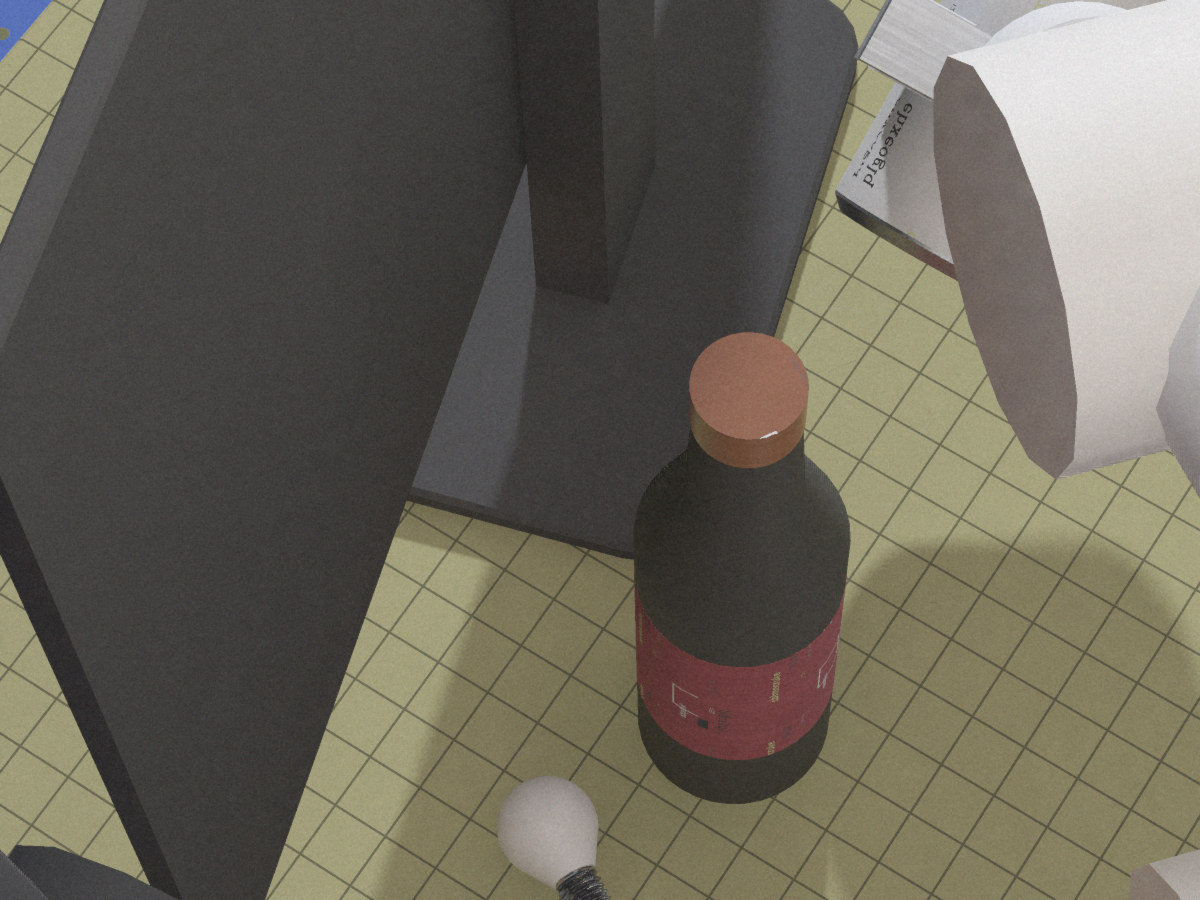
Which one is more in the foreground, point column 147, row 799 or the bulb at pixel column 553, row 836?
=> point column 147, row 799
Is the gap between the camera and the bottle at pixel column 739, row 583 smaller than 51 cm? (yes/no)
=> no
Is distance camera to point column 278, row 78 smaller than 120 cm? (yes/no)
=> yes
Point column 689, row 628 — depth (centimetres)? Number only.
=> 91.7
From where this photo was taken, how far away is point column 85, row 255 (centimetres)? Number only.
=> 62.7
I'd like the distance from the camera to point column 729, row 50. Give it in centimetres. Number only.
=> 114.1
